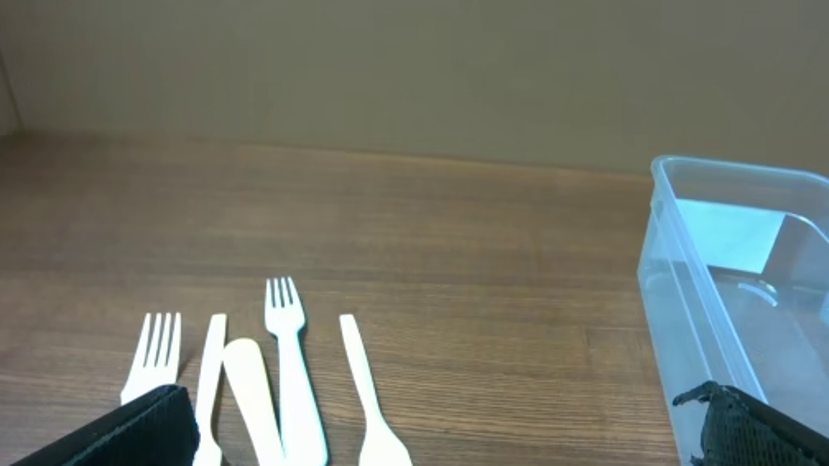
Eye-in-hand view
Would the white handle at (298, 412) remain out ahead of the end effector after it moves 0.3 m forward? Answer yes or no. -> No
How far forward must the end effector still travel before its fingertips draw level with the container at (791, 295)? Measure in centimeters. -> That'd be 28.1 cm.
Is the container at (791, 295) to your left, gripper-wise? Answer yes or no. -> No
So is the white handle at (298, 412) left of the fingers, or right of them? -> From what I can see, left.
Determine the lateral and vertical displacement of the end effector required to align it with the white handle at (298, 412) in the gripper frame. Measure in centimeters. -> It's 8.4 cm left and 15.0 cm down in the gripper's frame.
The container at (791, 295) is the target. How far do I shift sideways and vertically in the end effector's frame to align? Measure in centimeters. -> Aligning the claw with the container at (791, 295) in the gripper's frame takes 26.9 cm right and 16.5 cm down.
